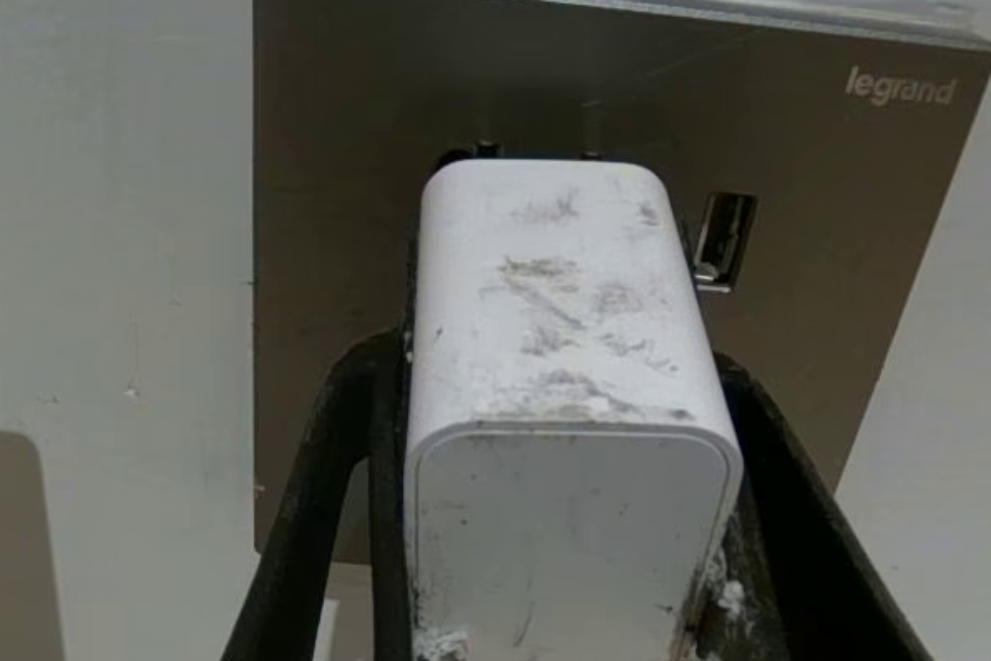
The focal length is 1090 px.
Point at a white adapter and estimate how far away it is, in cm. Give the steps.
Location: (568, 457)
Edges: (405, 470), (741, 470)
Size in pixels = 741 − 405 = 336 px
True size ≈ 3.0 cm
Distance from the camera = focal length × true size ÷ size in pixels = 1090 × 3.0 ÷ 336 = 9.7 cm
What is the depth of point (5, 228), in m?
0.152
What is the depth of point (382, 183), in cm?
13.7
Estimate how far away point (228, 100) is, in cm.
14.2
